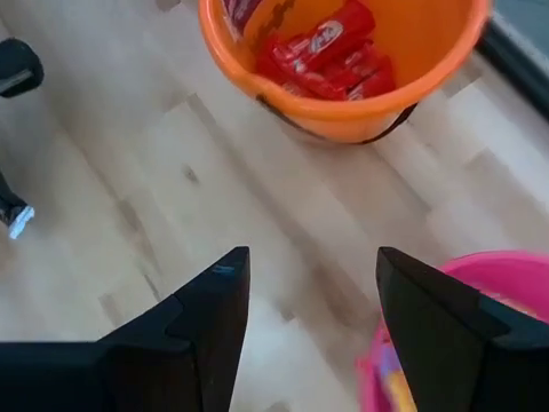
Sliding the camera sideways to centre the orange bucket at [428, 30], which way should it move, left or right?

right

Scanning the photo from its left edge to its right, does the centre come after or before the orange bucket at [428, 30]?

before

